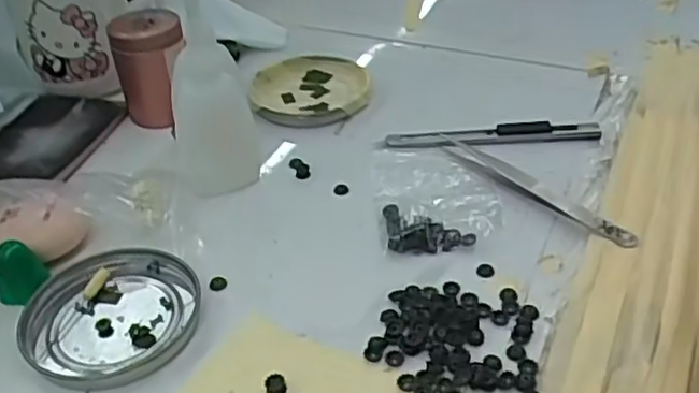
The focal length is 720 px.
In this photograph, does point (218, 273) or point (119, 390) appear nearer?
point (119, 390)

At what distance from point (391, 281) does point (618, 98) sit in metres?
0.225

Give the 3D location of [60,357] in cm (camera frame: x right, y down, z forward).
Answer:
(-12.8, 7.1, 31.8)

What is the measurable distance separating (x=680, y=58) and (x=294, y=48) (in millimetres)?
280

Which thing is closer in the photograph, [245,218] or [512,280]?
[512,280]

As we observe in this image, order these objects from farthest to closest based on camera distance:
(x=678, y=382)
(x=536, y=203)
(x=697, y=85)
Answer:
(x=697, y=85) → (x=536, y=203) → (x=678, y=382)

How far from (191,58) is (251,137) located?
6.0cm

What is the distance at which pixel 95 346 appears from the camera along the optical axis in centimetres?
32.2

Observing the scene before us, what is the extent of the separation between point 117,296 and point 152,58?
0.542ft

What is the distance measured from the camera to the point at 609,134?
43.6cm

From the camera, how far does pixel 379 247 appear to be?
1.198 feet

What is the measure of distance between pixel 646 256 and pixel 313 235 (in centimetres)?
16.5

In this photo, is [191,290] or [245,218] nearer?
[191,290]

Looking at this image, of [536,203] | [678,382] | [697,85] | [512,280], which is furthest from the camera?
[697,85]

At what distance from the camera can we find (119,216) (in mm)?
368

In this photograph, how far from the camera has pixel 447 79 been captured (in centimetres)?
53.3

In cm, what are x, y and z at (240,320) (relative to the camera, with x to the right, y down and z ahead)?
(-5.1, 5.8, 33.3)

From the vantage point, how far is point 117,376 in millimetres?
307

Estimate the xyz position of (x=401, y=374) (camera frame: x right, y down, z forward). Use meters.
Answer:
(0.022, 0.075, 0.301)

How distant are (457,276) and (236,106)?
0.502 ft

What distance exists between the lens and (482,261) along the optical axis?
0.351 metres

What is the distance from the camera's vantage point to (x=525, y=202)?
0.384 m

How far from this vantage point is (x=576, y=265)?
347mm
